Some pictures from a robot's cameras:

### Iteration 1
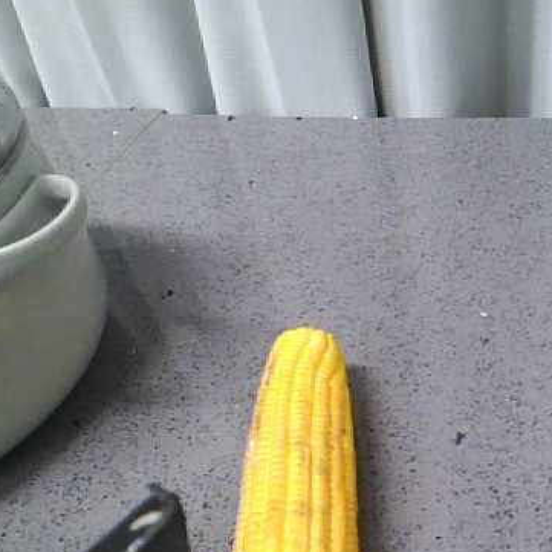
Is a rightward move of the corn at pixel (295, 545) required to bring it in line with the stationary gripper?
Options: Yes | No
Yes
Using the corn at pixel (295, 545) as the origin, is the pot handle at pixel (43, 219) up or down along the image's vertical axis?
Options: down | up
up
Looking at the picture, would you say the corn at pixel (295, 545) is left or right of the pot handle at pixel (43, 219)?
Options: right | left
right
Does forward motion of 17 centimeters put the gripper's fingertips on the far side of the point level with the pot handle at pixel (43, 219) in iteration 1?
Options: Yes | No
No

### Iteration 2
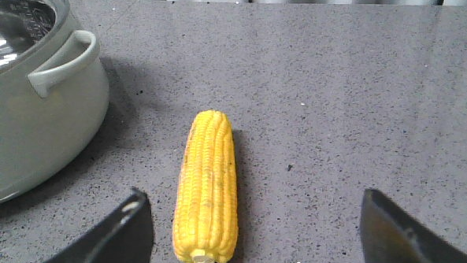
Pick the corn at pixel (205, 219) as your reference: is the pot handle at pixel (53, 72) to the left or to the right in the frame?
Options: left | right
left
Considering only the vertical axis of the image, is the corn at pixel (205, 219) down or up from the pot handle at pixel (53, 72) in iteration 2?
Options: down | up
down
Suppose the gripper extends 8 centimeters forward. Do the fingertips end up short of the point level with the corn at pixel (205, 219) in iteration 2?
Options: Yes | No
Yes
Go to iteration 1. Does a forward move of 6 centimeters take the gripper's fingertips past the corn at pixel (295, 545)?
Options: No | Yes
No
